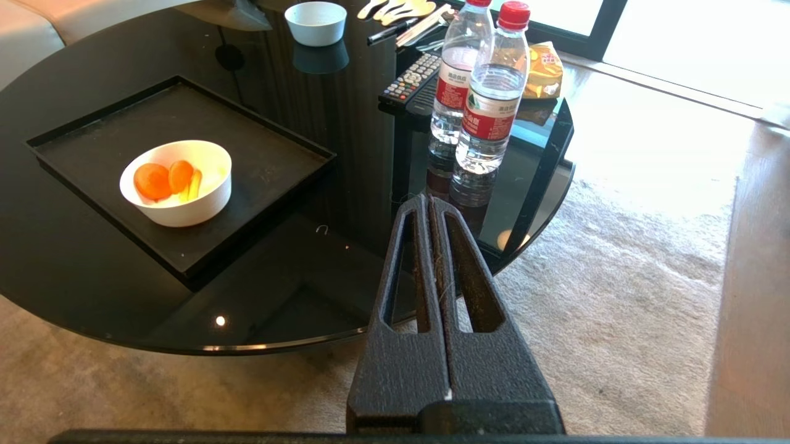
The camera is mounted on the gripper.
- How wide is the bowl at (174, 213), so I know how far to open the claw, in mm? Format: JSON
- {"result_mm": 124}
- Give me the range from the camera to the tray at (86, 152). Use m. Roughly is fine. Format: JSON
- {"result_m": 0.55}
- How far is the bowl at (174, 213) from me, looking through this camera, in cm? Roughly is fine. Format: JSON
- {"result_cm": 44}
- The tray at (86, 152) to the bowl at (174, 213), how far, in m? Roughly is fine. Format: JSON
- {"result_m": 0.24}
